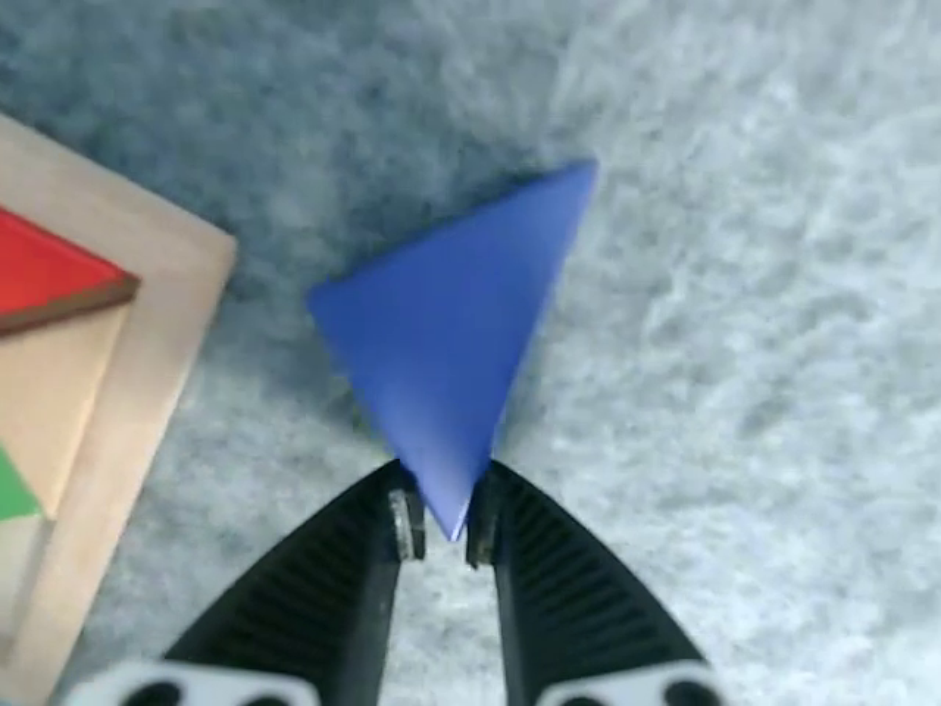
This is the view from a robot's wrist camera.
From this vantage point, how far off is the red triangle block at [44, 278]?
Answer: That's 10.0 centimetres.
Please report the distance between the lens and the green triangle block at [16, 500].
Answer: The depth is 11.8 centimetres.
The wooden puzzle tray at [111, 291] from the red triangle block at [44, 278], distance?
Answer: Roughly 0.9 centimetres.
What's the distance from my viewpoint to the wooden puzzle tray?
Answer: Maybe 10.2 centimetres.
